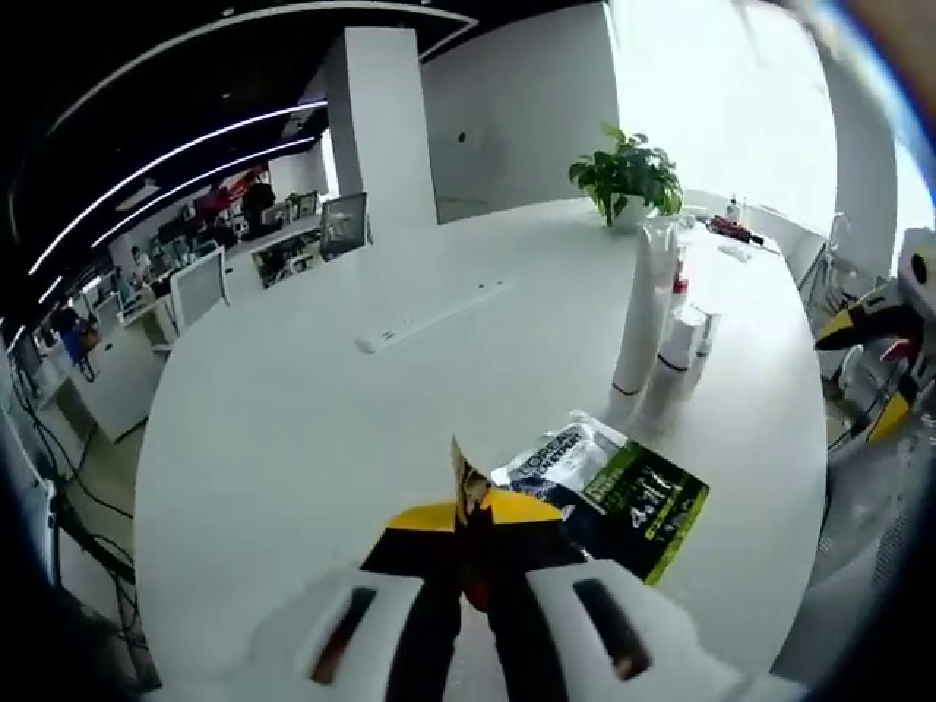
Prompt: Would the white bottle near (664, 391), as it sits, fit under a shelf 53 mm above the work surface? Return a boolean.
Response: False

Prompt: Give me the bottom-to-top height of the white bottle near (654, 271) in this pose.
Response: 172 mm

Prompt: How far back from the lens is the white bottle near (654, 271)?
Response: 188 mm

